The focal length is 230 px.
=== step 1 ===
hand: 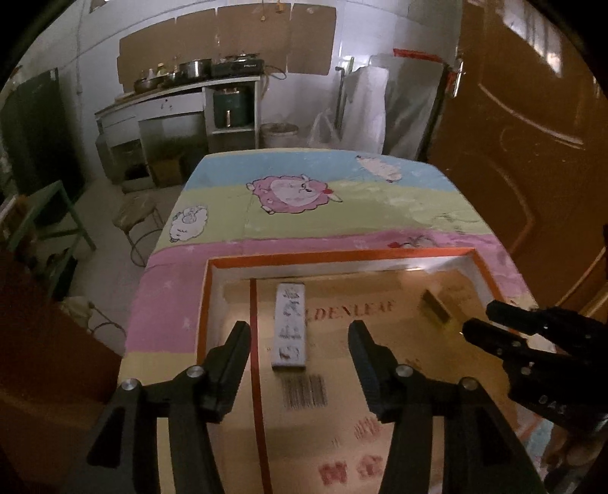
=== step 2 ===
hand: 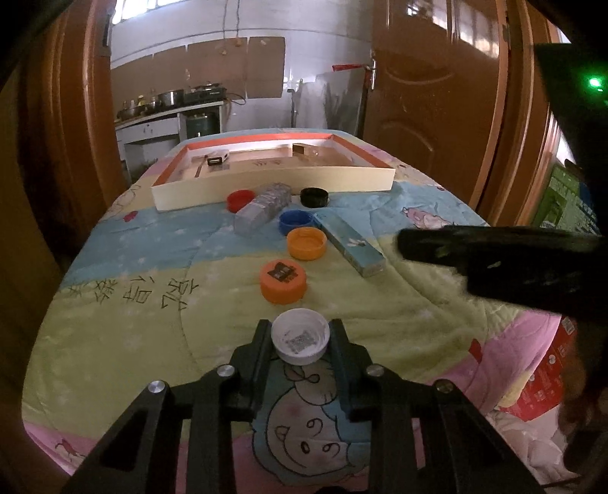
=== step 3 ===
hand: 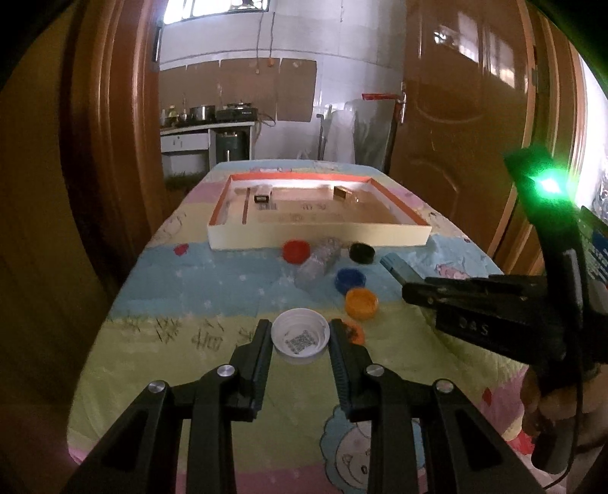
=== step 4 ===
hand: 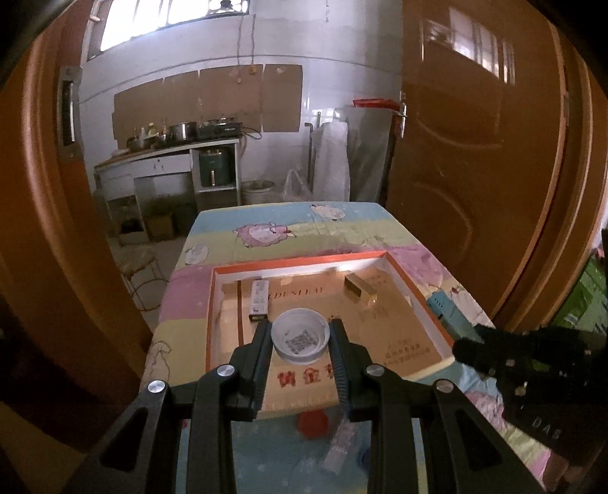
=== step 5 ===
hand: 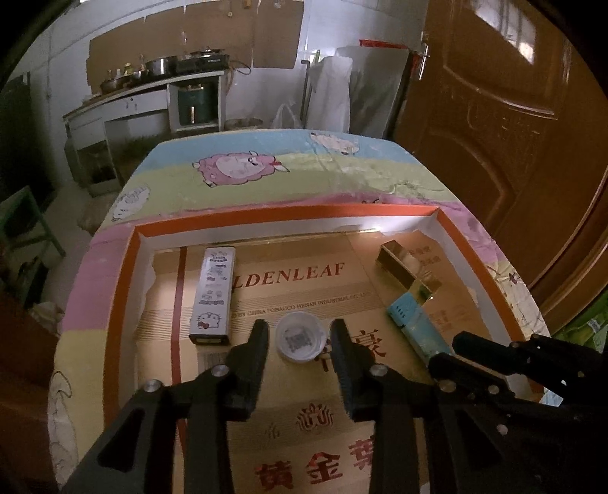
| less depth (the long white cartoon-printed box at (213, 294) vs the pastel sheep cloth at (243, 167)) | long white cartoon-printed box |
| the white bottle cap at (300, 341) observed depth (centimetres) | 13.7 |
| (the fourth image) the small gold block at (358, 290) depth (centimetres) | 34.2 |
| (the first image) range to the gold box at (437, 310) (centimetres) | 19.7 |
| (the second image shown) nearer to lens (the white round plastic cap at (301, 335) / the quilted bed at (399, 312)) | white round plastic cap |
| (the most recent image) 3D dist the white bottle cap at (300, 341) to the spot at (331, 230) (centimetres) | 11.3 |
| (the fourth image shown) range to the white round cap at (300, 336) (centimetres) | 11.7 |
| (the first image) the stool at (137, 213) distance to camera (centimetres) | 88.8 |
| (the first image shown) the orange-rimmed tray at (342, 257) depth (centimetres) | 21.5 |
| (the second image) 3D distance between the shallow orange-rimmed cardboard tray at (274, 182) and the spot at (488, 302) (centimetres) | 24.6 |
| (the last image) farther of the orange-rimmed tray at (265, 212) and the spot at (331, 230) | spot at (331, 230) |
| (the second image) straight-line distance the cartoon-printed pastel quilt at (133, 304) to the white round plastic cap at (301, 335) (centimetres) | 12.0 |
